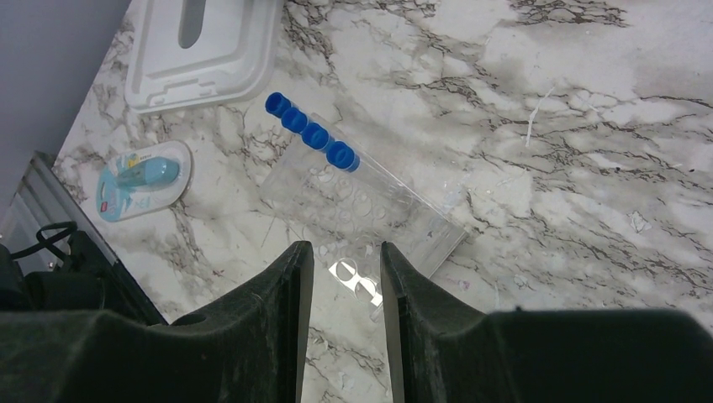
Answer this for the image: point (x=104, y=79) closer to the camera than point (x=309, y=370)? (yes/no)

no

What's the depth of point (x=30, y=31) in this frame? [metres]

0.464

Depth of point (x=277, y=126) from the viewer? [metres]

0.324

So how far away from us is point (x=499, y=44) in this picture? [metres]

0.245

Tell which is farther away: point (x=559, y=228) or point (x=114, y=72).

point (x=114, y=72)

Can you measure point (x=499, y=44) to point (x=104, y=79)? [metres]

0.498

